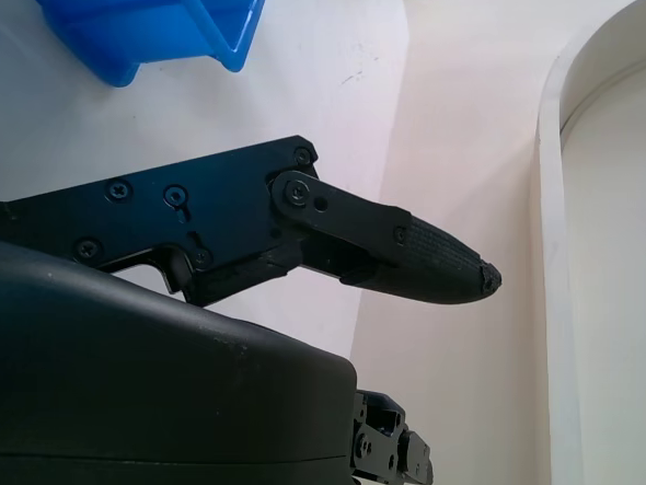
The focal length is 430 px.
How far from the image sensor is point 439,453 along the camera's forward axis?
24.70 inches

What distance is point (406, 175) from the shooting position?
874 mm

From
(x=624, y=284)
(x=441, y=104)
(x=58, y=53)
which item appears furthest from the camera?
(x=441, y=104)

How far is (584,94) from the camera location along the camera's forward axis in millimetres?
790

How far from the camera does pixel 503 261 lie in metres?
0.722

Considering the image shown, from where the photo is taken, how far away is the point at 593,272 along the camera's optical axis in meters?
0.674

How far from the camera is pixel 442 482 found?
1.994 feet

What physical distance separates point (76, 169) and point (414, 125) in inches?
32.24

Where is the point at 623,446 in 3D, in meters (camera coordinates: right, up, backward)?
(0.407, -0.276, -0.566)

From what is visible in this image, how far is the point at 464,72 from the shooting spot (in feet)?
3.072

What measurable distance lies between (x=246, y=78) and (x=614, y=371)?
0.637 meters

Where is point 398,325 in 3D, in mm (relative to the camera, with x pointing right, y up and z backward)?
(130, -145, -744)

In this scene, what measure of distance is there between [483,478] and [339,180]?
1.531ft

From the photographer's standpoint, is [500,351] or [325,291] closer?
[325,291]

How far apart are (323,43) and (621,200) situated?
583 millimetres

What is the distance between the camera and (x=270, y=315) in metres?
0.356

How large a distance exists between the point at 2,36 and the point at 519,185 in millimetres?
770

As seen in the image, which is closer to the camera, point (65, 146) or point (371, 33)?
point (65, 146)

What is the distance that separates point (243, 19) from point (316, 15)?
257 mm

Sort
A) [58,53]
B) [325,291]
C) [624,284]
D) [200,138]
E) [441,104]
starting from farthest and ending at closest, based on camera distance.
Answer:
[441,104] → [624,284] → [325,291] → [200,138] → [58,53]

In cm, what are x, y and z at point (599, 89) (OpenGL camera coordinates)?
(51.9, 28.8, -80.0)

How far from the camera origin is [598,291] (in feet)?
2.161

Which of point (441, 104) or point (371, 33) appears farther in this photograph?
point (441, 104)
